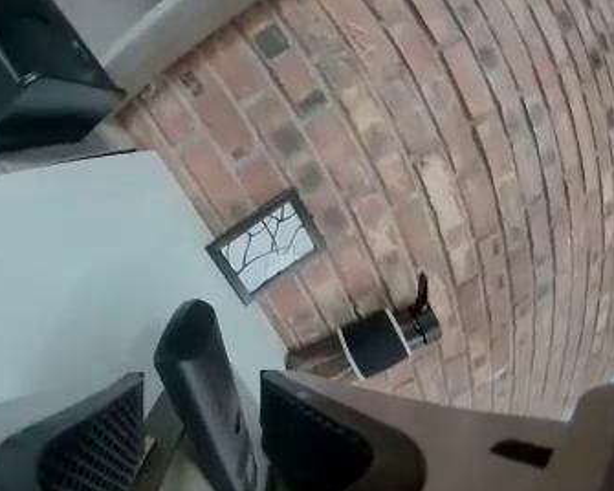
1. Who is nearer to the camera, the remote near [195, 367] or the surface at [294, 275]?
the remote near [195, 367]
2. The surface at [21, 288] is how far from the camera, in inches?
roughly 3.8 inches
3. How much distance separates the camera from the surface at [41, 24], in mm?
roughly 129 millimetres
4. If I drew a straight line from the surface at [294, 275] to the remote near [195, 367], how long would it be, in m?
roughly 0.356 metres
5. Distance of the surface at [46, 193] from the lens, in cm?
roughly 13.7 centimetres
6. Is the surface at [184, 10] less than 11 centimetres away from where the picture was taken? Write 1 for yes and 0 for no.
0
